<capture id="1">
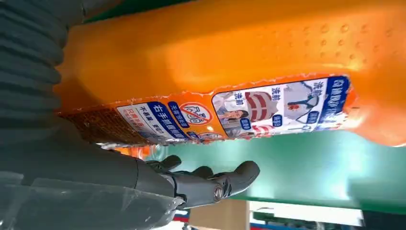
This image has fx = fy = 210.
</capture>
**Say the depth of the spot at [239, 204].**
0.746m.

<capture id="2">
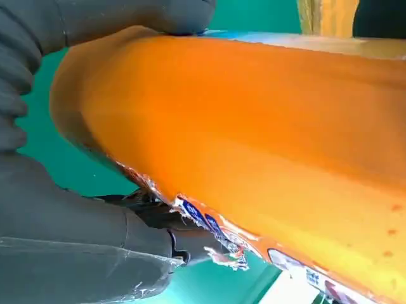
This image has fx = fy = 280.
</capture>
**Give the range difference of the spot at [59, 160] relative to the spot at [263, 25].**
-0.067m.

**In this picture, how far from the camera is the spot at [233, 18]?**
0.279m.

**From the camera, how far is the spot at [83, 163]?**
0.252m.

